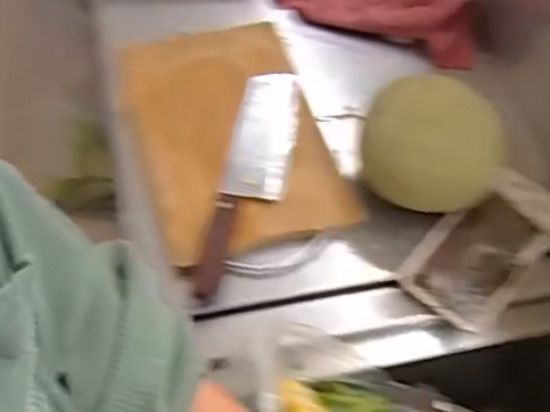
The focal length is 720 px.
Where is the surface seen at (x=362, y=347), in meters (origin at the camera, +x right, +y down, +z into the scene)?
(0.086, 0.139, 0.705)

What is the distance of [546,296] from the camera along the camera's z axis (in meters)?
0.737

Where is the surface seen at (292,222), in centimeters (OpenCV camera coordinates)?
(1.8, 1.7, 75.4)

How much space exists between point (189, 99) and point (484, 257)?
1.177 ft

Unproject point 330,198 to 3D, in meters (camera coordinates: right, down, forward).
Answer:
(0.060, -0.008, 0.773)

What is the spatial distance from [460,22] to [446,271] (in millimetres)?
338

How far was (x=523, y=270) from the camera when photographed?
2.389 feet

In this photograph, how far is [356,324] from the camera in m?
0.720

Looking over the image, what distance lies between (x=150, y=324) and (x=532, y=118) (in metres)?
0.656

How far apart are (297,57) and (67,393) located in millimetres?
683

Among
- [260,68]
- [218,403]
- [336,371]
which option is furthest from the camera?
[260,68]

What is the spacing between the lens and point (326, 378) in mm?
686

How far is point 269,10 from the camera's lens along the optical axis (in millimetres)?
947

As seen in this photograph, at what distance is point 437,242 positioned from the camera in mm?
739

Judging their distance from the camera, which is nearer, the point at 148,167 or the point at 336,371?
the point at 336,371

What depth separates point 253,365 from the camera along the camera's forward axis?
0.602 m

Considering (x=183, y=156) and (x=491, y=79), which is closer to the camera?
(x=183, y=156)

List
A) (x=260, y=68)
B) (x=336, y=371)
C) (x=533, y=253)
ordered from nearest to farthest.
1. (x=336, y=371)
2. (x=533, y=253)
3. (x=260, y=68)

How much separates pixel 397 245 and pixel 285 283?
0.126 metres

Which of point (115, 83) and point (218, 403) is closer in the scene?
point (218, 403)

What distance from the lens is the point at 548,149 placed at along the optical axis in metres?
0.898

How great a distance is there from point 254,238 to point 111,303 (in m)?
0.375

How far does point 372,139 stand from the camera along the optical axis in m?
0.739
